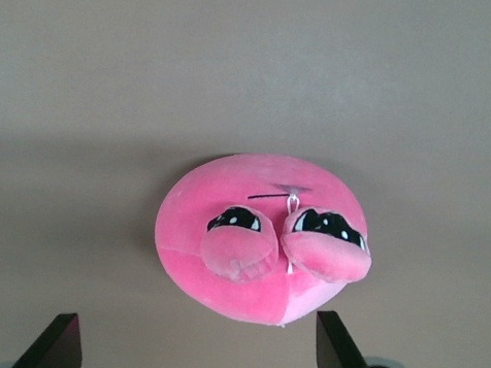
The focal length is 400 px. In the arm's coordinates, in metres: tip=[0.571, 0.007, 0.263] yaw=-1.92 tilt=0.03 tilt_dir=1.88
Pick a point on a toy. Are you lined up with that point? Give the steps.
Toy: at (260, 235)
Spot straight below the gripper: (209, 252)
Gap right in the picture ~ 0.031 m
Gap up in the picture ~ 0.010 m
Picture right, in the arm's axes = (cos(yaw), sin(yaw)) = (cos(-1.92), sin(-1.92)) = (-0.342, -0.940)
Picture up, in the arm's axes = (-sin(yaw), cos(yaw)) = (0.940, -0.342)
Move = gap right * picture right + gap up * picture up = 0.031 * (-0.342, -0.940) + 0.010 * (0.940, -0.342) = (-0.001, -0.033) m
Target = tip + move = (0.571, 0.007) + (-0.001, -0.033) = (0.570, -0.026) m
Distance to move = sqrt((-0.001)**2 + (-0.033)**2) = 0.033 m
Lined up (within 0.02 m)? 0.033 >= 0.02, so no
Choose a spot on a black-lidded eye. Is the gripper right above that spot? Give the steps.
Black-lidded eye: at (237, 216)
Spot straight below the gripper: (209, 252)
Gap right in the picture ~ 0.018 m
Gap up in the picture ~ 0.018 m
Picture right, in the arm's axes = (cos(yaw), sin(yaw)) = (cos(-1.92), sin(-1.92)) = (-0.342, -0.940)
Picture up, in the arm's axes = (-sin(yaw), cos(yaw)) = (0.940, -0.342)
Move = gap right * picture right + gap up * picture up = 0.018 * (-0.342, -0.940) + 0.018 * (0.940, -0.342) = (0.011, -0.023) m
Target = tip + move = (0.571, 0.007) + (0.011, -0.023) = (0.582, -0.016) m
Distance to move = sqrt(0.011**2 + (-0.023)**2) = 0.025 m
Lined up (within 0.02 m)? 0.025 >= 0.02, so no
